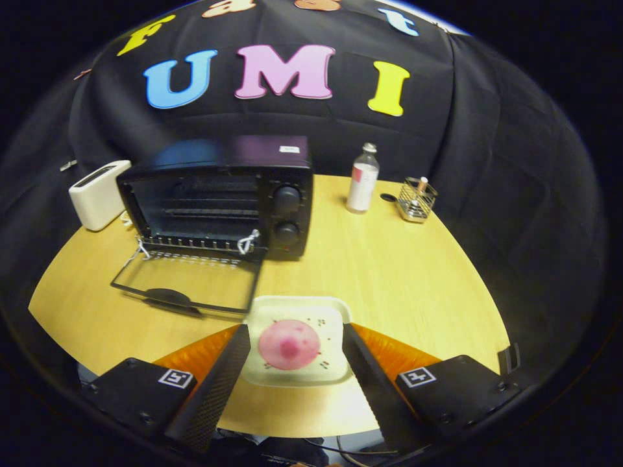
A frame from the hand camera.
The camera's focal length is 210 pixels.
The estimated depth of point 251,238 from the camera is 32.8 cm.
The camera sees point 211,274 at a depth of 33.8 cm.
The z-distance from the camera to point 206,355 is 8.6 cm.
Point 439,322 is at a depth of 27.9 cm.
The camera sees point 400,235 at a depth of 48.0 cm.
